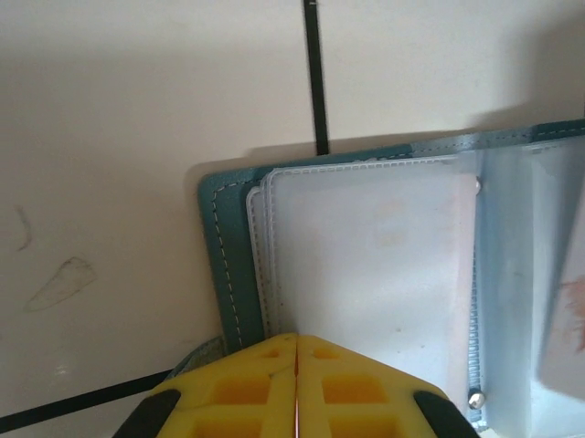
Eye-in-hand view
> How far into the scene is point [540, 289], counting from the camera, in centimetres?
Around 10.4 centimetres.
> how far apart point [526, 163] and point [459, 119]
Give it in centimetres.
~2.2 centimetres
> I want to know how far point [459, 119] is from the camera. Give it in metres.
Depth: 0.105 metres.
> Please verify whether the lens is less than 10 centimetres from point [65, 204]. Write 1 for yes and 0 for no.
1
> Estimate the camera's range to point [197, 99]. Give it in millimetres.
Estimated at 82 millimetres.
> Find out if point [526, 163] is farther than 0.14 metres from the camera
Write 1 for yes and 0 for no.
0
